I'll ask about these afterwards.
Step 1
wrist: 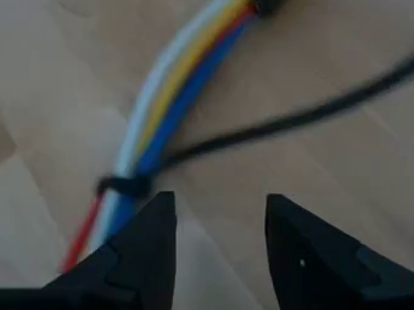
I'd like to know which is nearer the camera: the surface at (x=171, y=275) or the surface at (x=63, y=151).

Of the surface at (x=171, y=275) and the surface at (x=63, y=151), the one in front from the camera's view is the surface at (x=171, y=275).

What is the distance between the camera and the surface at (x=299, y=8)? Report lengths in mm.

The estimated depth of the surface at (x=299, y=8) from the camera is 163 mm.

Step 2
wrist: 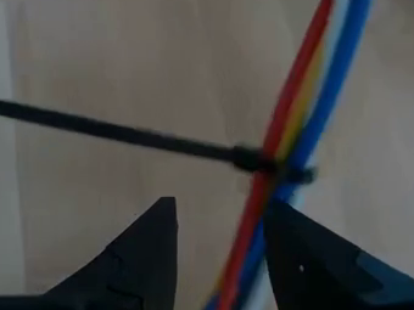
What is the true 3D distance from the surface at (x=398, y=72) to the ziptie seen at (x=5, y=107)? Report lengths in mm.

From the surface at (x=398, y=72) to the ziptie seen at (x=5, y=107) it is 194 mm.

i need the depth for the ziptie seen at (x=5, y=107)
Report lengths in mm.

Relative to the camera, the ziptie seen at (x=5, y=107) sits at a depth of 153 mm.

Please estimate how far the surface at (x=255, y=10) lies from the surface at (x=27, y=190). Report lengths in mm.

The surface at (x=255, y=10) and the surface at (x=27, y=190) sit about 138 mm from each other.

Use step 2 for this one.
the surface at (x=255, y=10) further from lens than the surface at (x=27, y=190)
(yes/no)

Yes

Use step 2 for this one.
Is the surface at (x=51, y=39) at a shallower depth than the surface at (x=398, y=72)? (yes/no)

Yes

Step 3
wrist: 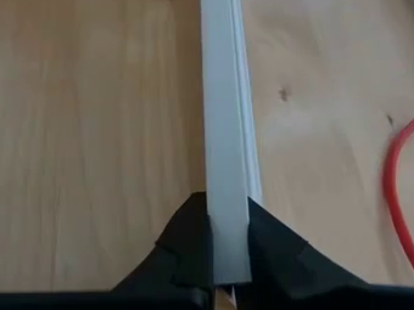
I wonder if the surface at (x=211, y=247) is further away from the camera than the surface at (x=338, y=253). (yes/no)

No

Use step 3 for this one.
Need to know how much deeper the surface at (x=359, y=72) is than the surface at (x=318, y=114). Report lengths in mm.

The surface at (x=359, y=72) is more remote from the camera than the surface at (x=318, y=114) by 36 mm.

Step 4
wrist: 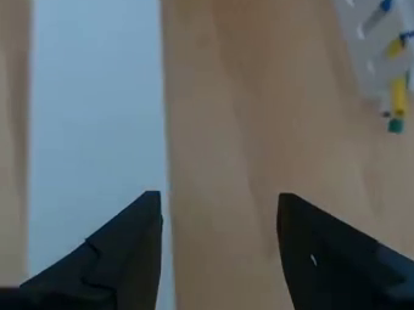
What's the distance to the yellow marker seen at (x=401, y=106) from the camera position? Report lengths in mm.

The depth of the yellow marker seen at (x=401, y=106) is 146 mm.

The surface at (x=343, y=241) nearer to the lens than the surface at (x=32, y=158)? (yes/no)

Yes

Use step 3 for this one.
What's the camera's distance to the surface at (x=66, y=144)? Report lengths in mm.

The surface at (x=66, y=144) lies at roughly 129 mm from the camera.

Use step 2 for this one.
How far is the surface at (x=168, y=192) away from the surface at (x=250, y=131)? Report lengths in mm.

The direct distance between the surface at (x=168, y=192) and the surface at (x=250, y=131) works out to 47 mm.

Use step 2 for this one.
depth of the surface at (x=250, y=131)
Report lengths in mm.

The distance between the lens and the surface at (x=250, y=131) is 181 mm.

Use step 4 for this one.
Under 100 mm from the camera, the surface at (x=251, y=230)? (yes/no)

No

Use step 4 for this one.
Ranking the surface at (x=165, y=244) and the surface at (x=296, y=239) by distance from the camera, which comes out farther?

Out of the surface at (x=165, y=244) and the surface at (x=296, y=239), the one further from the camera is the surface at (x=165, y=244).

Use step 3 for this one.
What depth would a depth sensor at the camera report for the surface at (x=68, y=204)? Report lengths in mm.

Measured from the camera, the surface at (x=68, y=204) is 121 mm away.

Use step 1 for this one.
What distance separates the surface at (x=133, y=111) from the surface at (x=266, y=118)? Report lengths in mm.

A string stretched from the surface at (x=133, y=111) to the surface at (x=266, y=118) would measure 51 mm.

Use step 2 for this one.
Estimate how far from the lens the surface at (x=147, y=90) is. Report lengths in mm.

Looking through the camera, the surface at (x=147, y=90) is about 173 mm away.

